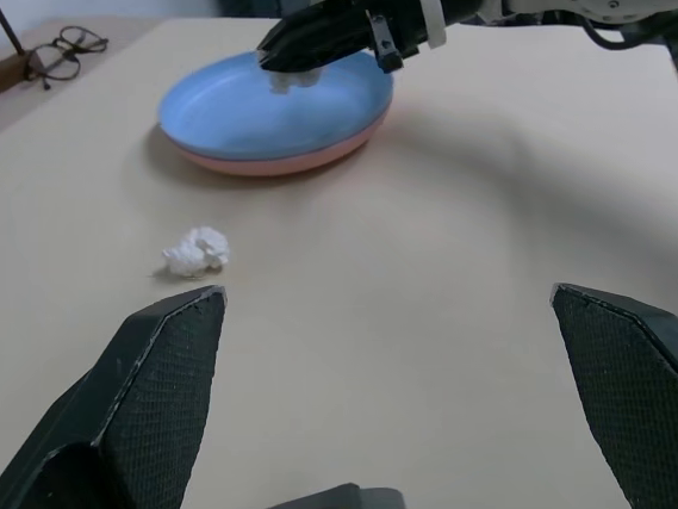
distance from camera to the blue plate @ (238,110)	41.9 cm
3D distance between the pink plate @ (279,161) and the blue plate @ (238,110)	12.4 cm
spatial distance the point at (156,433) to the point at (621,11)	31.4 cm
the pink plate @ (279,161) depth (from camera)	32.5 cm
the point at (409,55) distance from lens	31.8 cm
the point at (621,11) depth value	26.2 cm
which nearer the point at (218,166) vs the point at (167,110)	the point at (218,166)
